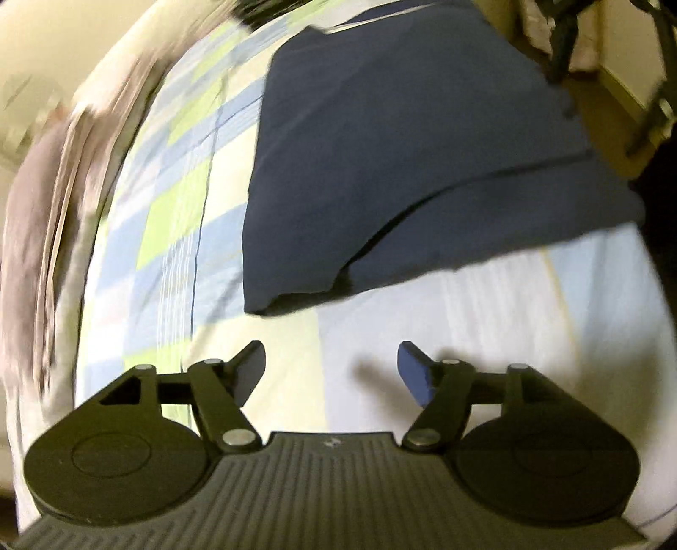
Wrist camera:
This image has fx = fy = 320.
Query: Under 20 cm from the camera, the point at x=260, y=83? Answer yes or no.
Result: No.
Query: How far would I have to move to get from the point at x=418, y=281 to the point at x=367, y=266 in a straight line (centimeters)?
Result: About 4.0 cm.
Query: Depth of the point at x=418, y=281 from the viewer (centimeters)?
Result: About 20.9 cm.
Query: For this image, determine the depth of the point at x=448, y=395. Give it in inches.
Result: About 3.0 in.
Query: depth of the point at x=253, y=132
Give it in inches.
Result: About 15.0 in.
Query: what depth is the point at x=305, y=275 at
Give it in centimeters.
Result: About 25.0 cm.
